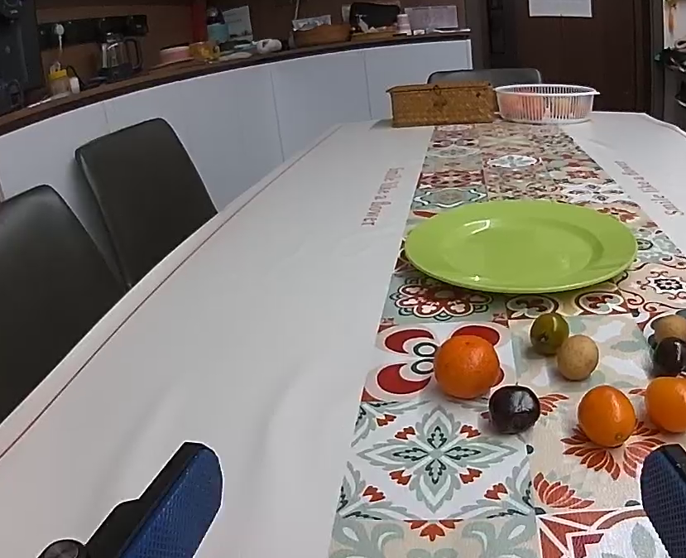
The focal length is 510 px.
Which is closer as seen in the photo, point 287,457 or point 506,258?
point 287,457

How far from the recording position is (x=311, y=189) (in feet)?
2.626

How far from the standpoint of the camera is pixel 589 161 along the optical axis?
758 mm

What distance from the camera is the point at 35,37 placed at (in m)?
1.228

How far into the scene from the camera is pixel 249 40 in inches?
92.73

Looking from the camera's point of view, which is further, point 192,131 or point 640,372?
point 192,131

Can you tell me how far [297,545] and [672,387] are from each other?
21.5 cm

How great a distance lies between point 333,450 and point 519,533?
0.379ft

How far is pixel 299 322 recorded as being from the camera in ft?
1.374

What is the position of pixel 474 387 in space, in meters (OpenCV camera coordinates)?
(0.075, 0.063, 0.283)

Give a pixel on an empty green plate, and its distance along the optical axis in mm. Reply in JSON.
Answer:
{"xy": [520, 243], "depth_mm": 478}

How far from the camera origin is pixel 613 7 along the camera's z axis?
206.8cm

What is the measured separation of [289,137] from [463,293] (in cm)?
200.7

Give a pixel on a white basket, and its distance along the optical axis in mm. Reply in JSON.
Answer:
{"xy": [547, 103], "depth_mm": 1091}

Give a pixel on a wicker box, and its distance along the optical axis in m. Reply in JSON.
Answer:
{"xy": [442, 103], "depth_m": 1.177}

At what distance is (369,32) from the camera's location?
6.874ft

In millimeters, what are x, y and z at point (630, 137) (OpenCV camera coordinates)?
(594, -311, 920)

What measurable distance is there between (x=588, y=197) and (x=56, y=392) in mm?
635

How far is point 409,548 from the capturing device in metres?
0.210

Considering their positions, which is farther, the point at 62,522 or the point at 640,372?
the point at 640,372
